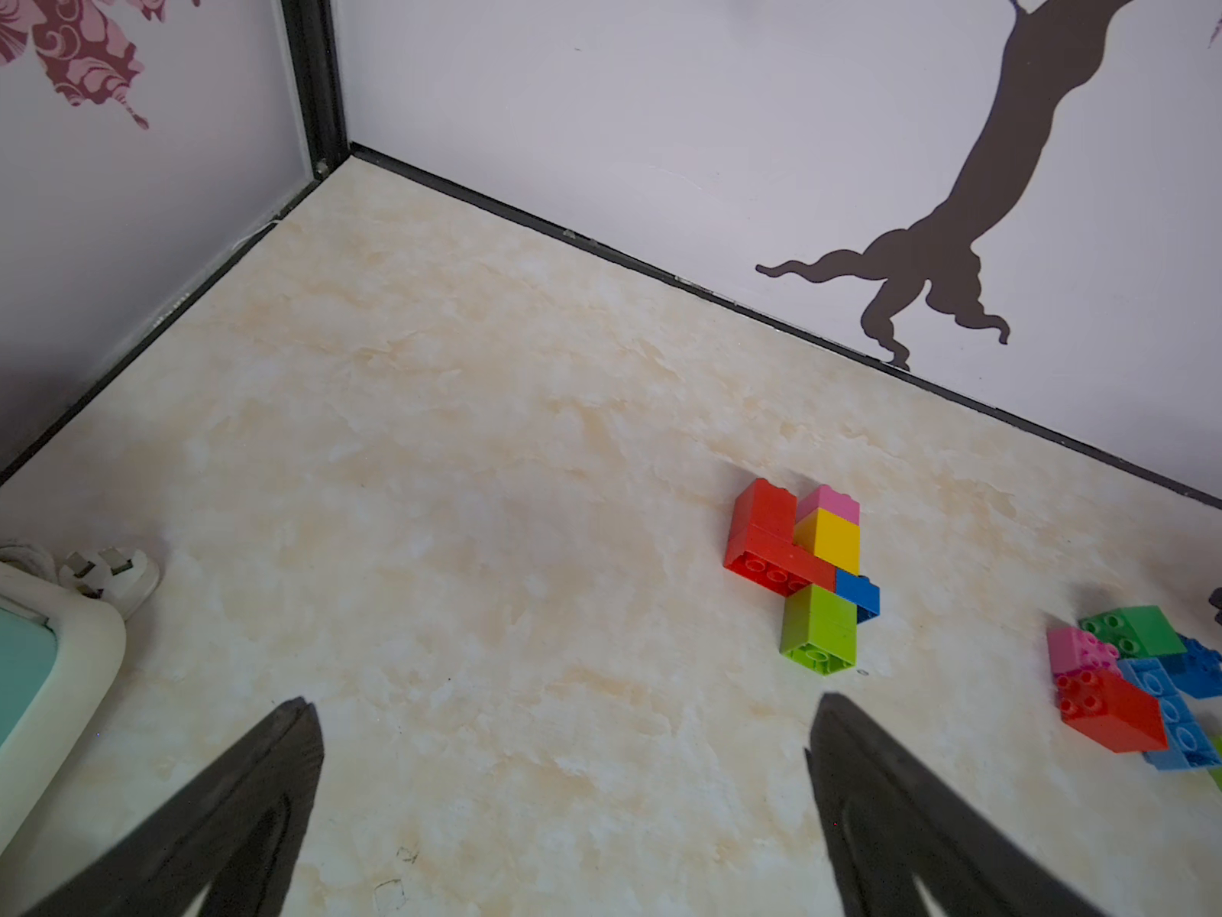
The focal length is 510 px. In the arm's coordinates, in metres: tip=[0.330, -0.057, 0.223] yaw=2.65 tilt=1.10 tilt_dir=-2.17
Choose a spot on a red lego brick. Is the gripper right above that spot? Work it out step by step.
Red lego brick: at (1109, 708)
Spot straight below the gripper: (472, 795)
Offset right in the image ≈ 0.403 m
Offset up in the image ≈ 0.043 m
Image right, in the arm's axes = (cos(yaw), sin(yaw)) = (cos(2.65), sin(2.65)) = (-0.882, 0.472)
Image up, in the arm's axes = (-sin(yaw), cos(yaw)) = (-0.472, -0.882)
Move = offset right · image right + offset up · image up = 0.403 · (-0.882, 0.472) + 0.043 · (-0.472, -0.882) = (-0.376, 0.152) m
Target = tip + move = (0.330, -0.057) + (-0.376, 0.152) = (-0.046, 0.095) m
Distance to move = √((-0.376)² + 0.152²) = 0.406 m
Lined up (within 0.02 m)? 0.406 ≥ 0.02, so no
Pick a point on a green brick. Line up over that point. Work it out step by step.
Green brick: at (819, 628)
Spot straight below the gripper: (472, 795)
Offset right in the image ≈ 0.204 m
Offset up in the image ≈ 0.081 m
Image right, in the arm's axes = (cos(yaw), sin(yaw)) = (cos(2.65), sin(2.65)) = (-0.882, 0.472)
Image up, in the arm's axes = (-sin(yaw), cos(yaw)) = (-0.472, -0.882)
Move = offset right · image right + offset up · image up = 0.204 · (-0.882, 0.472) + 0.081 · (-0.472, -0.882) = (-0.218, 0.025) m
Target = tip + move = (0.330, -0.057) + (-0.218, 0.025) = (0.112, -0.032) m
Distance to move = √((-0.218)² + 0.025²) = 0.219 m
Lined up before the move (within 0.02 m)? 0.219 ≥ 0.02, so no
